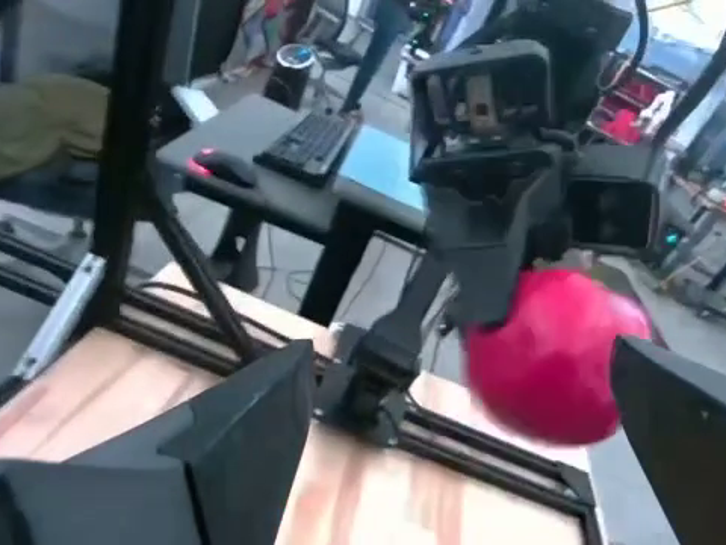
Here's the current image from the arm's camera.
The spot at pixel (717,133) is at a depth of 5000 millimeters.
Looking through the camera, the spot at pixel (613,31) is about 237 millimeters away.
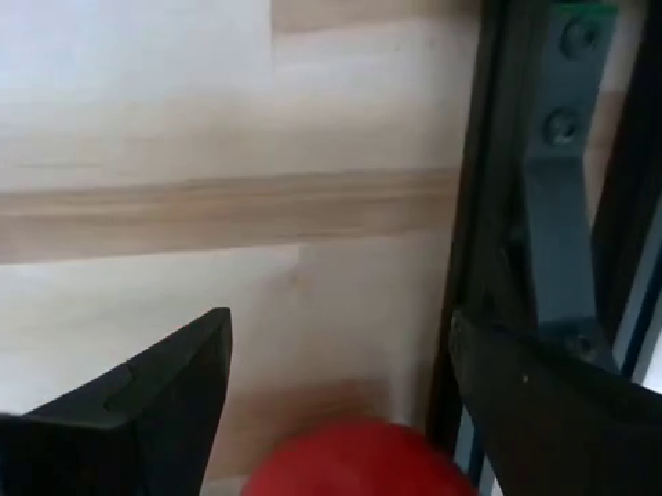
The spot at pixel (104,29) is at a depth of 102 millimeters.
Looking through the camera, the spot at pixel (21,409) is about 129 millimeters away.
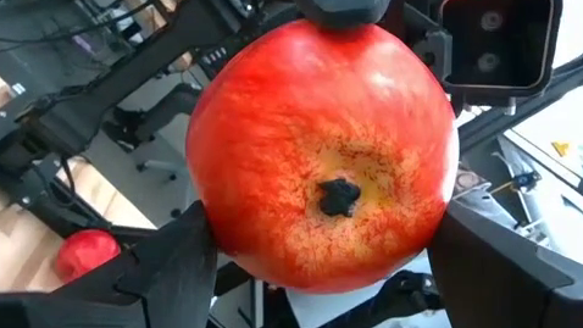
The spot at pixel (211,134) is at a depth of 89 millimeters.
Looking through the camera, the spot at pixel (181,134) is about 3068 millimeters away.
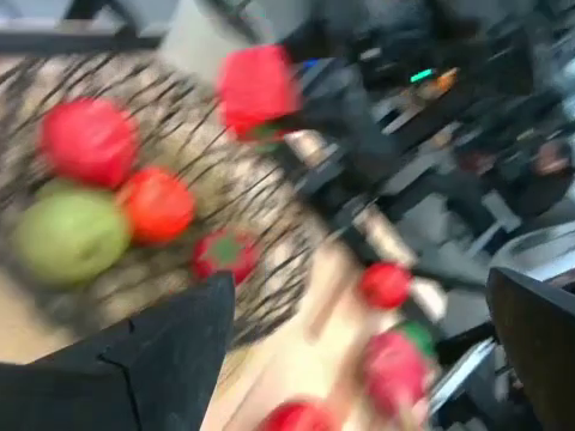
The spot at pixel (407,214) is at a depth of 2912 millimeters.
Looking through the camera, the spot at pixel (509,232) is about 2217 millimeters away.
